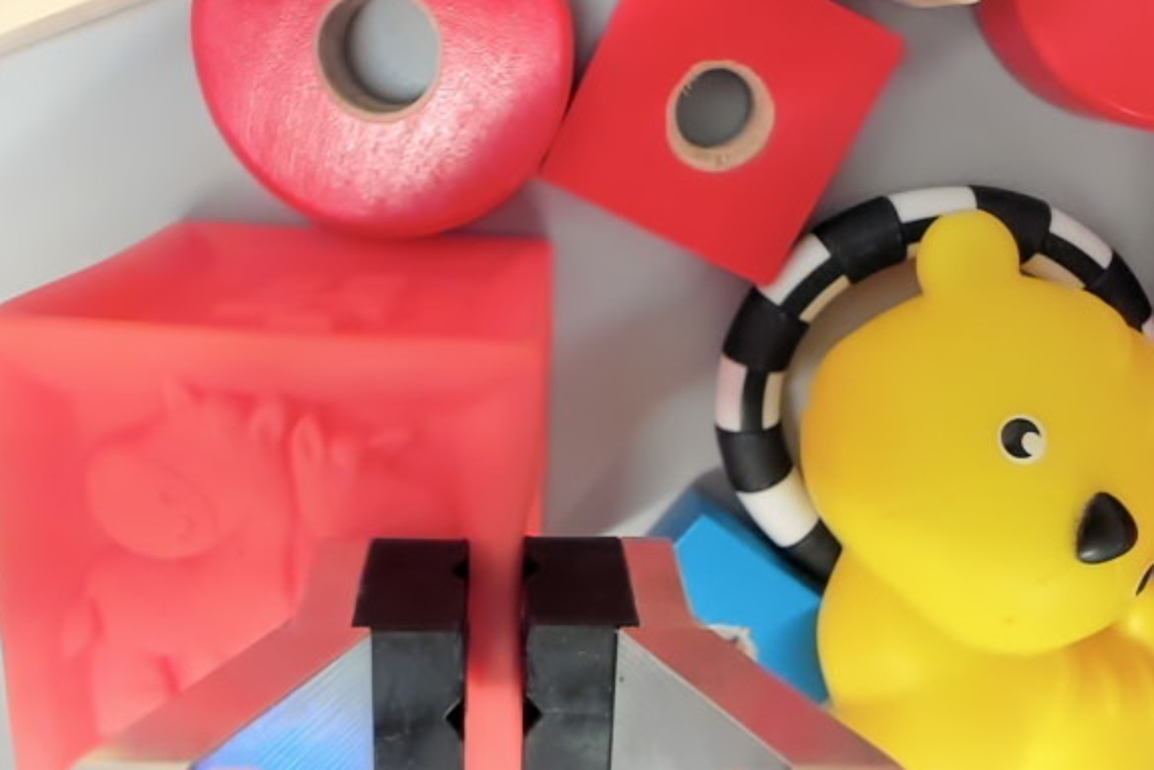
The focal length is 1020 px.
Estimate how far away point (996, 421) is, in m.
0.12
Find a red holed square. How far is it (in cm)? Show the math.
Position in the image: (702, 11)
Edge pixels: (599, 44), (838, 164)
Apparent span = √((838 - 599)² + (164 - 44)²) = 267 px
Physical span ≈ 3.5 cm
Depth = focal length · physical span / apparent span = 1020 · 3.5 / 267 = 13.4 cm
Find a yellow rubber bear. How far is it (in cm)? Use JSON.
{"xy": [984, 427], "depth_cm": 11.5}
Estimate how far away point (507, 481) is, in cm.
10.1
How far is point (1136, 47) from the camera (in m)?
0.12
